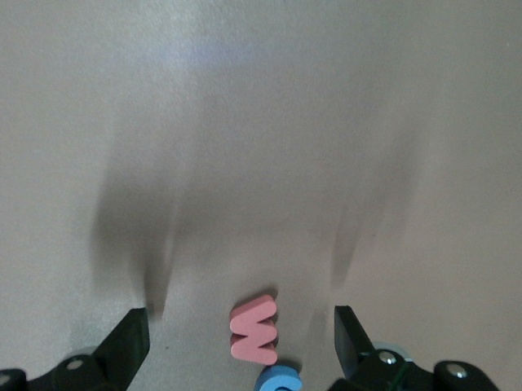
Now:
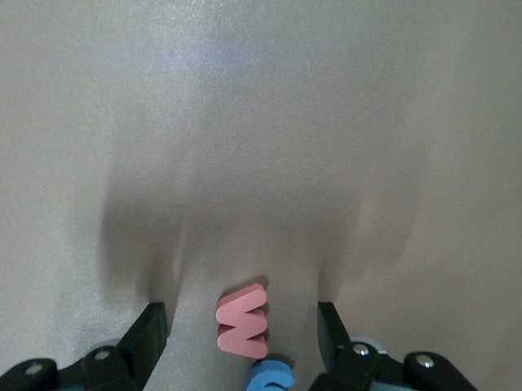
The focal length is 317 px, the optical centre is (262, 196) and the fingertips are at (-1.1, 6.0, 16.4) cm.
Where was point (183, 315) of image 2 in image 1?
[196, 324]
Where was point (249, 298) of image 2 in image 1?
[261, 309]
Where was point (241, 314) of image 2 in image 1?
[252, 324]
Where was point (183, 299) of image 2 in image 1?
[195, 308]
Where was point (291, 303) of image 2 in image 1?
[298, 312]
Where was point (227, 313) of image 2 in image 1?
[240, 323]
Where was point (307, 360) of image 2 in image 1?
[313, 365]
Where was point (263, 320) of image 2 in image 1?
[273, 329]
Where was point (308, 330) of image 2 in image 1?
[314, 336]
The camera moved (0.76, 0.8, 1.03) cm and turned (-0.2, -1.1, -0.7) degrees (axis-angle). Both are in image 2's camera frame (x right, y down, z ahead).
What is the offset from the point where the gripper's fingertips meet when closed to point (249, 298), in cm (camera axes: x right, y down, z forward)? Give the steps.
Same point in image 1: (261, 309)
Lens distortion: small
Without the rotation = (261, 309) rotated by (0.2, 1.1, 0.7) degrees = (266, 308)
Disparity in x = 266 - 249 = 17 px
Pixels from centre = 266 - 262 = 4 px
Depth = (focal length × move right - pixels from centre × move ahead) / disparity = (317 × 0.76 - 4 × 1.03) / 17 = (240.92 - 4.12) / 17 = 236.8 / 17 = 13.9 cm
Right of the camera = (x - centre x) × depth / focal length = (249 - 262) × 13.9 / 317 = -0.6 cm
Down from the camera = (y - centre y) × depth / focal length = (298 - 196) × 13.9 / 317 = 4.5 cm
Offset = (right, down, depth) - fingertips = (-0.6, 4.5, 13.9) - (-1.1, 6.0, 16.4) = (0.5, -1.5, -2.5) cm
Between the fingers? maybe
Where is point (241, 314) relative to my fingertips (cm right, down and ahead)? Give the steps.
Same point in image 1: (252, 324)
Lens distortion: small
Without the rotation = (252, 324) rotated by (0.2, 1.1, 0.7) degrees = (257, 323)
Disparity in x = 257 - 241 = 16 px
Pixels from centre = 257 - 262 = -5 px
Depth = (focal length × move right - pixels from centre × move ahead) / disparity = (317 × 0.76 - (-5) × 1.03) / 16 = (240.92 - (-5.15)) / 16 = 246.07 / 16 = 15.4 cm
Right of the camera = (x - centre x) × depth / focal length = (241 - 262) × 15.4 / 317 = -1.0 cm
Down from the camera = (y - centre y) × depth / focal length = (314 - 196) × 15.4 / 317 = 5.7 cm
Offset = (right, down, depth) - fingertips = (-1.0, 5.7, 15.4) - (-1.1, 6.0, 16.4) = (0.1, -0.3, -1.0) cm
Between the fingers? yes
